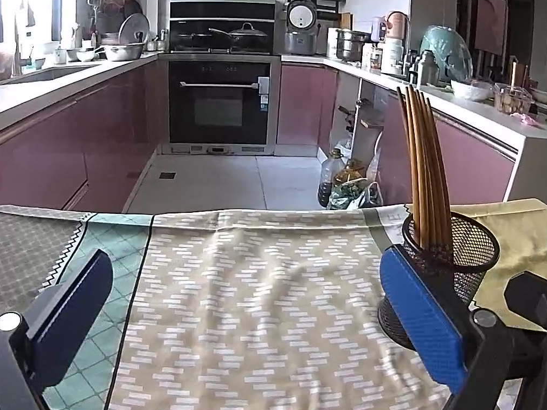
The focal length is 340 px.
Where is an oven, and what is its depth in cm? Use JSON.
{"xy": [221, 102], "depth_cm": 248.9}
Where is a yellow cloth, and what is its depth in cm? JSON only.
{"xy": [523, 225], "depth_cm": 39.1}
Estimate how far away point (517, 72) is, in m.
1.00
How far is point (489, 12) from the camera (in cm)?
275.8
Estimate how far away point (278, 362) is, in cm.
22.6
